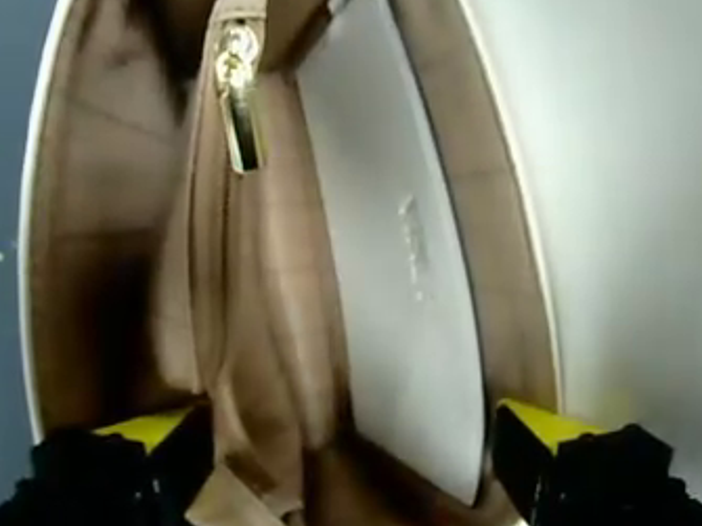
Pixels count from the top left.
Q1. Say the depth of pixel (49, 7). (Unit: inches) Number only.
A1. 6.2

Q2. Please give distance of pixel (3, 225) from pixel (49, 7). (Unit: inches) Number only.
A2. 4.4

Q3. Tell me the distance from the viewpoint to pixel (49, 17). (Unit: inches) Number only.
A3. 6.2

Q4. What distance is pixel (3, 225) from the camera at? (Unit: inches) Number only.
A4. 6.0

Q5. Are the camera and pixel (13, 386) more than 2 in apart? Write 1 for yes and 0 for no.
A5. 1

